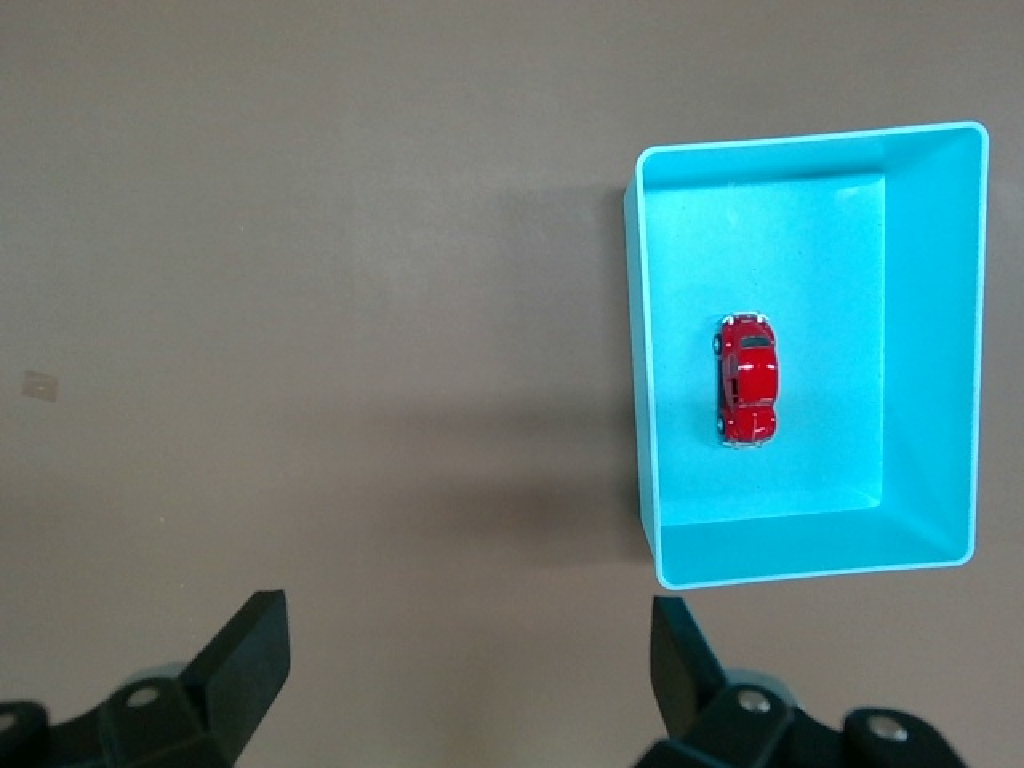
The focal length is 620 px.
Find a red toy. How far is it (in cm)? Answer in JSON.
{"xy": [744, 343], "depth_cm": 49.8}
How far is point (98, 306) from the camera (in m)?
0.52
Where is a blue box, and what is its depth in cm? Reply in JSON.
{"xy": [848, 236], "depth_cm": 52.4}
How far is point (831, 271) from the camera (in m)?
0.53
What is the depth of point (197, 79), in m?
0.50
